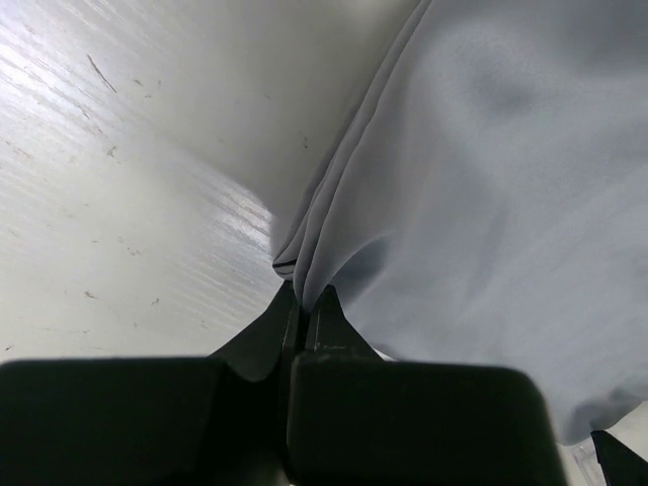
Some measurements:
Operator: How much distance lies between the surface at (524, 88) and the surface at (117, 339), point to point? In meters, please.
Robot: Roughly 0.201 m in a straight line.
Operator: Okay, the surface at (22, 311) versus the surface at (170, 66): which one's closer to the camera?
Robot: It's the surface at (170, 66).
Operator: Which sits closer to the camera, the surface at (179, 368) or the surface at (515, 306), in this frame?
Robot: The surface at (179, 368), it seems.
Operator: How far does the camera sit from the surface at (117, 339)? In meters, please.
Robot: That's 0.185 m.
Operator: How far is the surface at (179, 368) away from the surface at (170, 66)? In meters, please.
Robot: Around 0.109 m, point to point.
